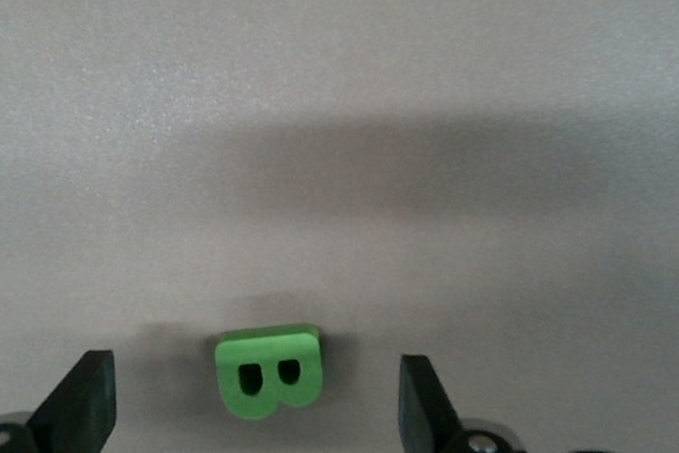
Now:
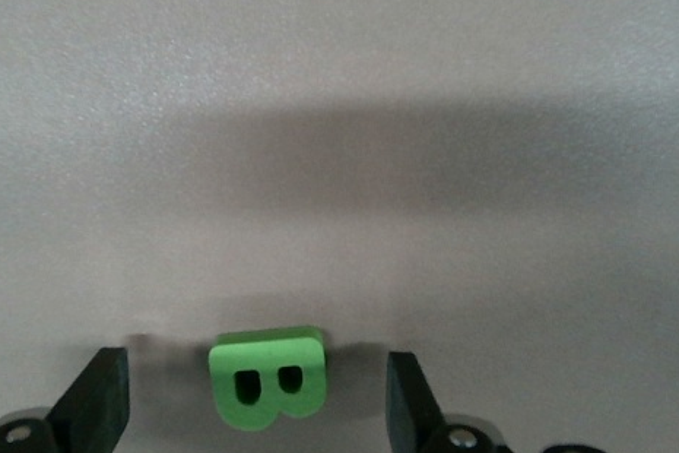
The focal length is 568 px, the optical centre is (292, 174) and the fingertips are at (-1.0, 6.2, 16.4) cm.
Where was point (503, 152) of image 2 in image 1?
[479, 163]
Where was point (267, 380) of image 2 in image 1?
[268, 373]
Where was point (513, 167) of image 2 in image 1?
[489, 176]
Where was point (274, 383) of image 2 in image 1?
[275, 375]
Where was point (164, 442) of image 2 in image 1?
[174, 430]
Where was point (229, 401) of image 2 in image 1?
[234, 391]
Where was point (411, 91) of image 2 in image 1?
[395, 109]
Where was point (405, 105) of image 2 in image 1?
[389, 122]
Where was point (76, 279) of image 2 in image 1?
[93, 283]
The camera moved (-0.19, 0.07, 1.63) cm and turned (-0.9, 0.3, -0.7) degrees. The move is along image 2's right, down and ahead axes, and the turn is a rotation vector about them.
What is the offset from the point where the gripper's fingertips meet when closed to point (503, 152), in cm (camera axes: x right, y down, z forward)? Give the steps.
Same point in image 1: (479, 163)
Lens distortion: small
Without the rotation = (479, 163) rotated by (0.9, -0.3, 0.7) degrees = (476, 156)
Shift in x = 476 - 503 = -27 px
Pixels from centre = 476 - 292 = 184 px
Depth = (focal length * move right - pixels from centre * move ahead) / shift = (568 * (-0.19) - 184 * 1.63) / (-27) = (-107.92 - 299.92) / (-27) = -407.84 / (-27) = 15.1 cm
Right of the camera = (x - centre x) * depth / focal length = (503 - 292) * 15.1 / 568 = 5.6 cm
Down from the camera = (y - centre y) * depth / focal length = (152 - 174) * 15.1 / 568 = -0.6 cm
From the fingertips = (right, down, depth) - fingertips = (5.6, -0.6, 15.1) - (-1.0, 6.2, 16.4) = (6.6, -6.8, -1.3) cm
Between the fingers? no
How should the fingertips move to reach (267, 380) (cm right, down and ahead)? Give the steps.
Same point in image 1: (268, 373)
Lens distortion: small
Without the rotation = (268, 373) rotated by (0.9, -0.3, 0.7) degrees = (263, 363)
Shift in y = 363 - 380 = -17 px
Pixels from centre = 363 - 174 = 189 px
Depth = (focal length * move down - pixels from centre * move ahead) / shift = (568 * 0.07 - 189 * 1.63) / (-17) = (39.76 - 308.07) / (-17) = -268.31 / (-17) = 15.8 cm
Right of the camera = (x - centre x) * depth / focal length = (267 - 292) * 15.8 / 568 = -0.7 cm
Down from the camera = (y - centre y) * depth / focal length = (380 - 174) * 15.8 / 568 = 5.7 cm
From the fingertips = (right, down, depth) - fingertips = (-0.7, 5.7, 15.8) - (-1.0, 6.2, 16.4) = (0.3, -0.5, -0.6) cm
Between the fingers? yes
